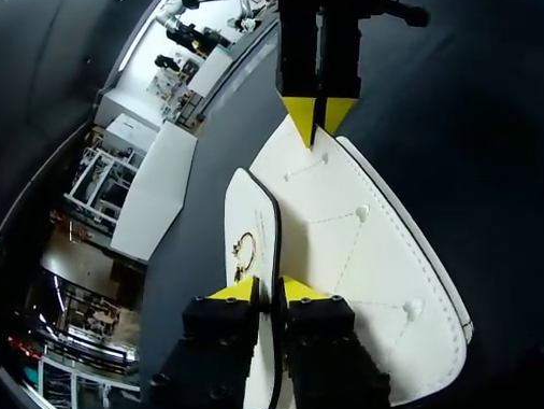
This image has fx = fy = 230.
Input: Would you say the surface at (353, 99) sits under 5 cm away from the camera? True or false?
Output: false
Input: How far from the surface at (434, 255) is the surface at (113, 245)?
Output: 79.3 cm
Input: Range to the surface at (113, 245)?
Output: 60.2 cm
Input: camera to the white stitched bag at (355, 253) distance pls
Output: 9.2 cm
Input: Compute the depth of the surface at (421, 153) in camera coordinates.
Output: 13.7 cm
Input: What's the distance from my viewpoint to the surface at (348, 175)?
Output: 10.9 cm
